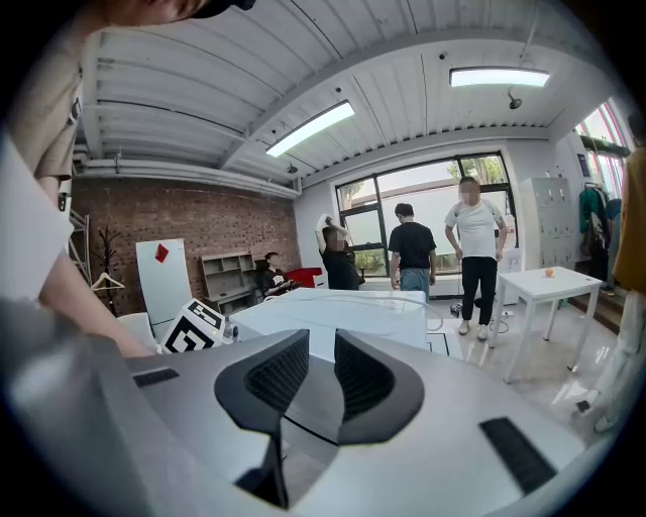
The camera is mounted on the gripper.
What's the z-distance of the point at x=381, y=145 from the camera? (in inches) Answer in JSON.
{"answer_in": 96.2}

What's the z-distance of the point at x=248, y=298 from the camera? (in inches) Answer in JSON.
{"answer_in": 100.2}

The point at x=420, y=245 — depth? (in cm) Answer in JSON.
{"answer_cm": 130.9}

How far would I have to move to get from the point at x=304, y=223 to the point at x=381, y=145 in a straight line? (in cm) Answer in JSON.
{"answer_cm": 247.9}

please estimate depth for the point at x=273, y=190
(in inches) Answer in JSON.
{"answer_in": 121.0}

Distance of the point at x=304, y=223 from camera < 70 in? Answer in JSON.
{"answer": false}

